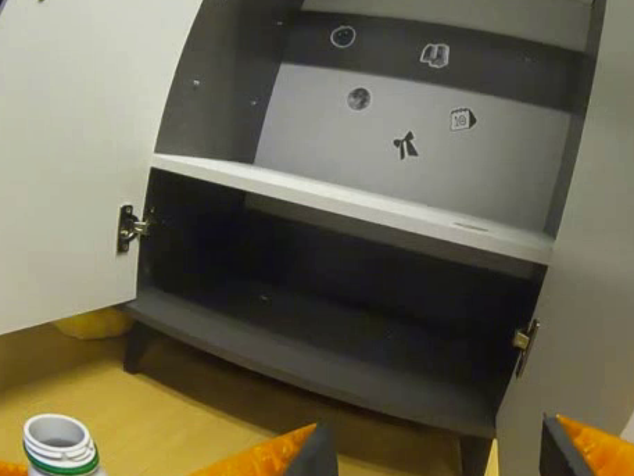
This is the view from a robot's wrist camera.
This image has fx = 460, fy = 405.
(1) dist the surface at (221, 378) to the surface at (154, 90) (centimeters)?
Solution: approx 48.7 cm
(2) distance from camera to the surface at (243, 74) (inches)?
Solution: Its depth is about 24.8 in.
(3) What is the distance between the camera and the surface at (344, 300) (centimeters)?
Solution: 75.5 cm, roughly.
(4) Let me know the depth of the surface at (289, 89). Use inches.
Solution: About 28.1 in from the camera.
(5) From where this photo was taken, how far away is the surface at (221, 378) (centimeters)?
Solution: It's 67.8 cm away.
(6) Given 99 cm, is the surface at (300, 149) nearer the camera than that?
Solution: Yes.
